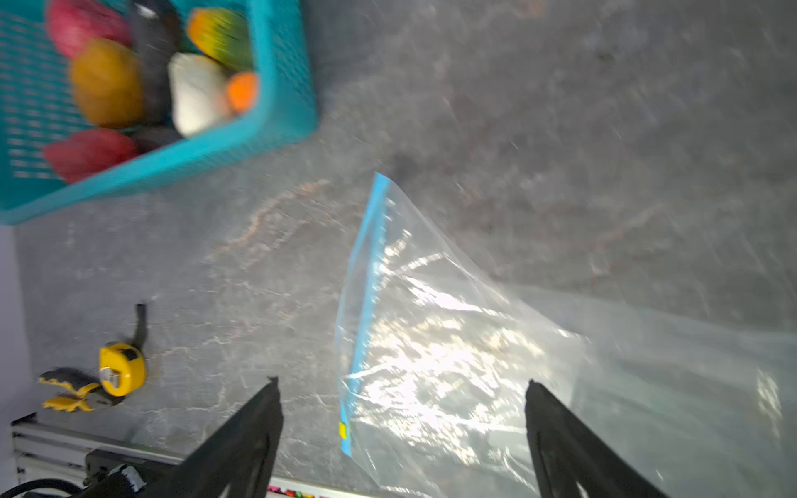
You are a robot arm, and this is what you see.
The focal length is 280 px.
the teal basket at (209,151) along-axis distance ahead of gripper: 13.1 centimetres
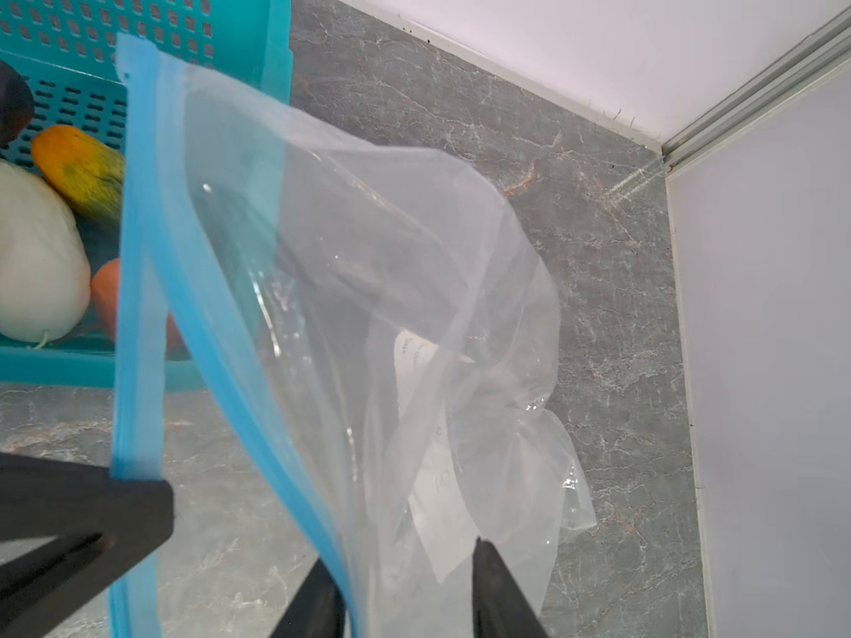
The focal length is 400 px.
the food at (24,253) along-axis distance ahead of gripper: 13.4 centimetres
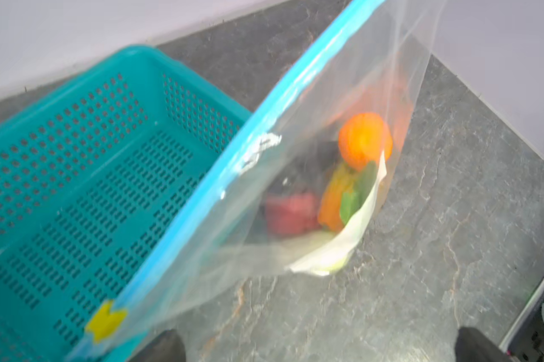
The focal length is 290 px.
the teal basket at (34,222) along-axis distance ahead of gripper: 24.9 centimetres
